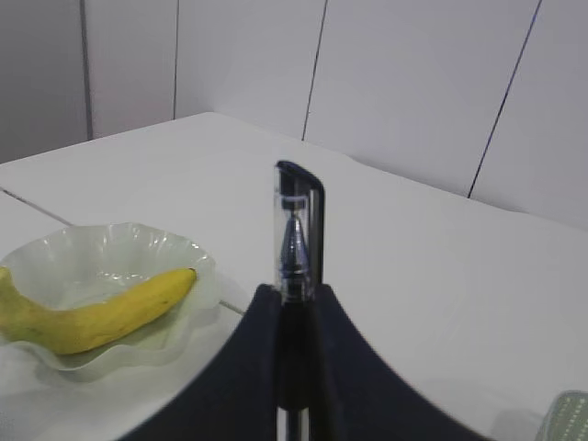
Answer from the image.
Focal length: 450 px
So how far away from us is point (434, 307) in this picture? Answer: 58.2 cm
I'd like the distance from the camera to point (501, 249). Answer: 74.6 cm
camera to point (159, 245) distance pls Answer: 54.7 cm
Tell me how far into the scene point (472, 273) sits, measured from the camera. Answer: 66.8 cm
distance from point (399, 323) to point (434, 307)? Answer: 6.7 cm
